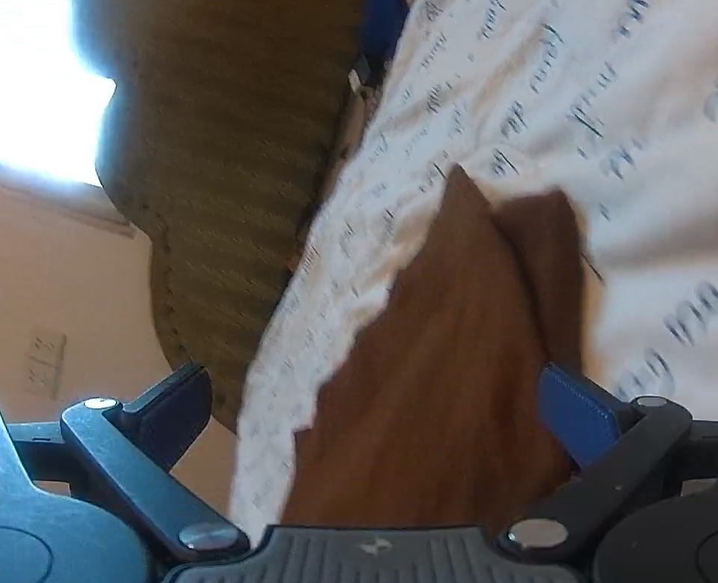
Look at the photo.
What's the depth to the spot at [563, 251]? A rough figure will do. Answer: 0.19m
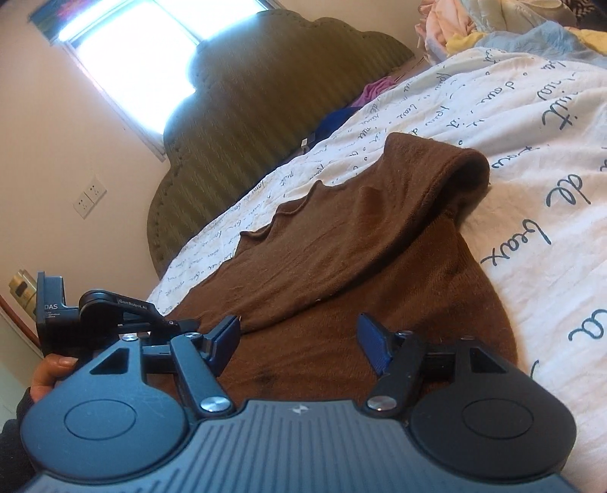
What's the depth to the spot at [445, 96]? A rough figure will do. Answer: 0.28m
